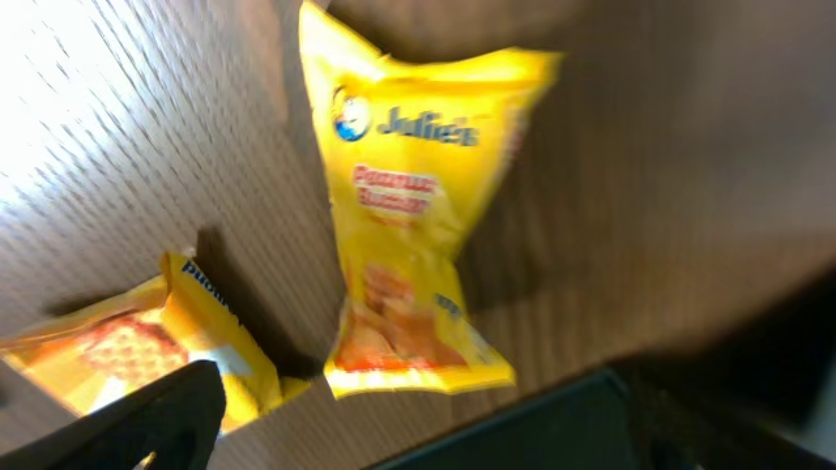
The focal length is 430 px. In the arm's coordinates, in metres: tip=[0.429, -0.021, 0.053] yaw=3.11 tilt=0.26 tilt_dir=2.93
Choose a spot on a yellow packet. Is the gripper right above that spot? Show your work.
Yellow packet: pixel (419, 123)
Spot straight below the gripper: (393, 311)
Gap right in the picture: about 0.009 m
Gap up in the picture: about 0.049 m
Picture right, in the arm's axes = (cos(yaw), sin(yaw)) = (cos(3.11), sin(3.11)) = (-1.000, 0.032)
Picture up, in the arm's axes = (-sin(yaw), cos(yaw)) = (-0.032, -1.000)
Move = gap right * picture right + gap up * picture up = 0.009 * (-1.000, 0.032) + 0.049 * (-0.032, -1.000) = (-0.011, -0.049) m
New position = tip + move = (0.429, -0.021) + (-0.011, -0.049) = (0.418, -0.070) m
Distance to move = sqrt((-0.011)^2 + (-0.049)^2) = 0.050 m
Lined up (within 0.02 m)? 0.050 >= 0.02, so no
